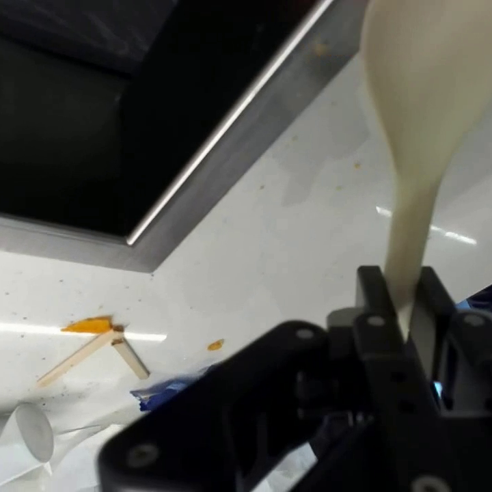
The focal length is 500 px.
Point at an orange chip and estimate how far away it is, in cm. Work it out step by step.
Pixel: (90, 324)
Endpoints: (62, 332), (113, 322)
Size in pixels = √((113 − 62)² + (332 − 322)²) = 52 px
Actual size ≈ 2.3 cm
Depth = focal length × actual size / size in pixels = 500 × 2.3 / 52 = 22.1 cm
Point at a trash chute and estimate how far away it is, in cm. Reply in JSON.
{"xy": [227, 164], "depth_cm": 16.1}
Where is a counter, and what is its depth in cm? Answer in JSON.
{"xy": [257, 287], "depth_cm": 24.0}
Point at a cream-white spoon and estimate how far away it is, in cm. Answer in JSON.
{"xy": [434, 75], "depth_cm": 12.9}
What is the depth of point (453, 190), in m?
0.207
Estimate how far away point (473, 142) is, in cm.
18.3
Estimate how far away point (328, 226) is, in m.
0.208
